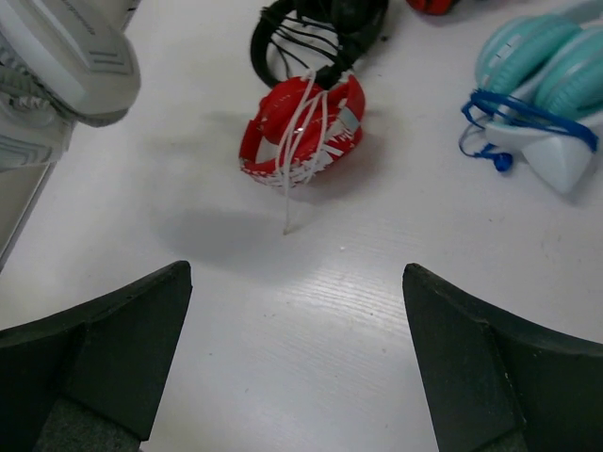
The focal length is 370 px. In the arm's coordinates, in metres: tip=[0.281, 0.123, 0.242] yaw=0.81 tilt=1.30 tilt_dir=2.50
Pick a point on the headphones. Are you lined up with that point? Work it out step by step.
Headphones: at (356, 19)
Spot straight below the gripper: (407, 332)
Offset right in the image ~ -0.009 m
Offset up in the image ~ 0.333 m
Image right, in the arm's axes = (cos(yaw), sin(yaw)) = (cos(0.81), sin(0.81)) = (0.689, 0.724)
Image up, in the arm's axes = (-sin(yaw), cos(yaw)) = (-0.724, 0.689)
Move = offset right * image right + offset up * image up = -0.009 * (0.689, 0.724) + 0.333 * (-0.724, 0.689) = (-0.247, 0.223) m
Goal = tip + move = (0.281, 0.123) + (-0.247, 0.223) = (0.034, 0.346) m
Length of the move = sqrt((-0.247)**2 + 0.223**2) = 0.333 m
Lined up (within 0.02 m)? 0.333 >= 0.02, so no
